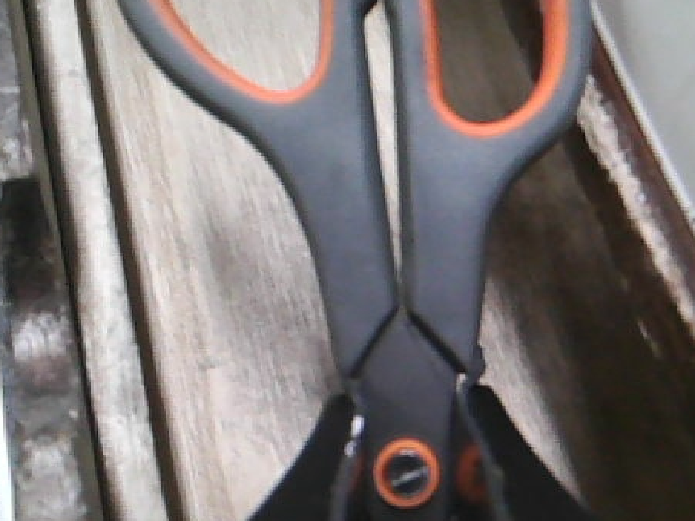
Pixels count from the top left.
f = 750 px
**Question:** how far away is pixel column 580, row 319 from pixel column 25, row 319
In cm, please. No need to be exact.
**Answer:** About 14 centimetres

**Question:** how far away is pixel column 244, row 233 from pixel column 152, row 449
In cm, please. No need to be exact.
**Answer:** About 7 centimetres

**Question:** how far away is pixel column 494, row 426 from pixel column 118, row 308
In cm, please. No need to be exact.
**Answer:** About 8 centimetres

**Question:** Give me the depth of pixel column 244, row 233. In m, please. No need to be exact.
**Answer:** About 0.20 metres

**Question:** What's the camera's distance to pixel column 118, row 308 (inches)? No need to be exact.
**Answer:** About 6 inches

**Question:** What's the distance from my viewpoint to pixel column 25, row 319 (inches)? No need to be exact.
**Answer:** About 5 inches

